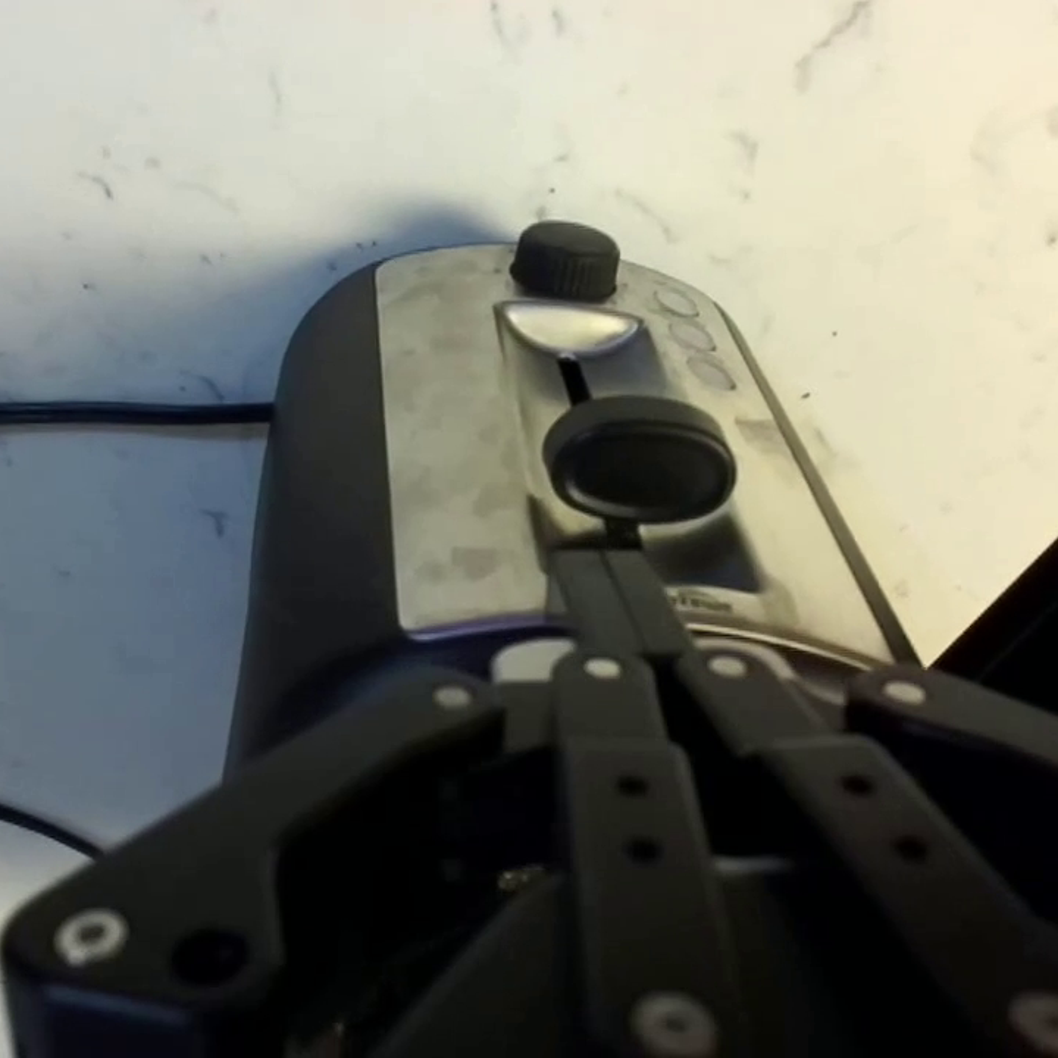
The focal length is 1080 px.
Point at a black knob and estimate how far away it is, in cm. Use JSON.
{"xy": [567, 252], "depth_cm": 27.5}
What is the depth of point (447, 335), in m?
0.261
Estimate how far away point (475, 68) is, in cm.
29.6
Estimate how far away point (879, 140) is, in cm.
31.1
